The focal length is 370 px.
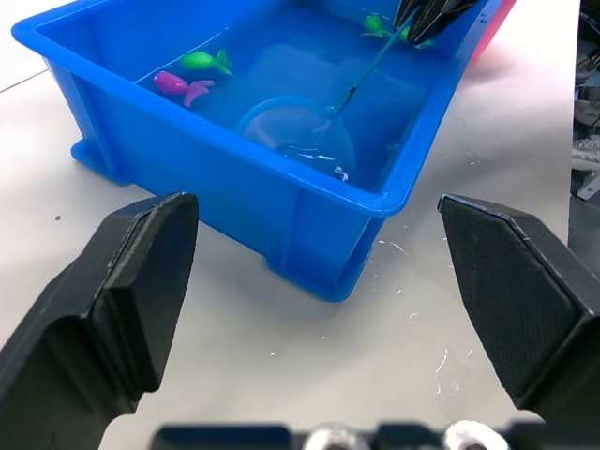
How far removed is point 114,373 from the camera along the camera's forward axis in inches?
2.43

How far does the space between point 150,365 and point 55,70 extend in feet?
0.51

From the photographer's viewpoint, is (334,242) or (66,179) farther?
(66,179)

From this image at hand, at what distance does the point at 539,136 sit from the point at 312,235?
27.2 centimetres

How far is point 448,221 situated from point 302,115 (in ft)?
0.57

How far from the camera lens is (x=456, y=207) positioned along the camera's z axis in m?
0.09

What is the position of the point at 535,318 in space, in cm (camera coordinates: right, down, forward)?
(4.0, 1.6, 6.3)

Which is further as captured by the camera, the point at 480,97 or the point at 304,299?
the point at 480,97

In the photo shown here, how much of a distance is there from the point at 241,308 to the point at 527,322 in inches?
5.56

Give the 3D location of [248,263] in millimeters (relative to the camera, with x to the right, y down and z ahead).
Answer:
(-29, 22, 200)

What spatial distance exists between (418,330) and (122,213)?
0.547 feet

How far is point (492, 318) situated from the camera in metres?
0.08

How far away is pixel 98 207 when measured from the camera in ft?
0.69

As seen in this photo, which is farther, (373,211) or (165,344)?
(373,211)

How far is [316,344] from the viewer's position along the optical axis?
0.18 meters

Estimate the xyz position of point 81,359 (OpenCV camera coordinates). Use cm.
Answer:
(-3.4, 2.1, 5.7)

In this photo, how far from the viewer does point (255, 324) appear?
0.595ft

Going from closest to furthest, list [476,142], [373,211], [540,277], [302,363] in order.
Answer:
[540,277] → [373,211] → [302,363] → [476,142]

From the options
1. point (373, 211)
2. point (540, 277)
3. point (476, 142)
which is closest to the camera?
point (540, 277)

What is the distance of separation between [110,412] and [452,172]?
26.2cm

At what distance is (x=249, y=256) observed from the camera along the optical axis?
203 millimetres

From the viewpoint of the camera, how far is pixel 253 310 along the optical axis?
18.5cm

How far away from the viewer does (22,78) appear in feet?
0.87
